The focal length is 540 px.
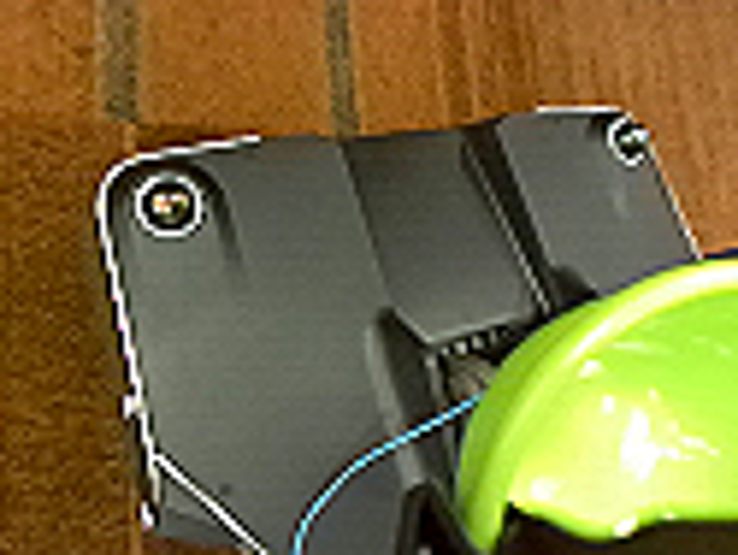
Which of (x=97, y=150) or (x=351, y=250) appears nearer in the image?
(x=351, y=250)

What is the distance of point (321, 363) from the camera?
0.456 metres

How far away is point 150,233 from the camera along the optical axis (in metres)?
0.433

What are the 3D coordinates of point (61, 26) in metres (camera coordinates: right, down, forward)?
(-0.402, -0.329, 0.696)

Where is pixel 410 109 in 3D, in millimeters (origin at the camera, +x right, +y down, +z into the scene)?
(69, -282, 899)

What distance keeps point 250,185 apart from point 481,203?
10.35 inches

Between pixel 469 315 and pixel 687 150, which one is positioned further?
pixel 687 150

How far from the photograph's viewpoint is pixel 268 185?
1.591 ft

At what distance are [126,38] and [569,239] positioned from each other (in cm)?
63.3

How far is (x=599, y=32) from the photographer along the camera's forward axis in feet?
3.610

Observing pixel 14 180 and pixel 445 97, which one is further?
pixel 445 97

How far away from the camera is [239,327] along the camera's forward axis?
17.46 inches

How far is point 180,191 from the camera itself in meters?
0.446

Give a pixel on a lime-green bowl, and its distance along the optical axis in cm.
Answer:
(670,404), 14.0 cm

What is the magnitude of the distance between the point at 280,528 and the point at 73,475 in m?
0.372

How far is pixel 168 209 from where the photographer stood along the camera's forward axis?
1.446ft

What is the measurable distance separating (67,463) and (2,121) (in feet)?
1.402

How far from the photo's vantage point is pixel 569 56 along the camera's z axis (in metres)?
1.061
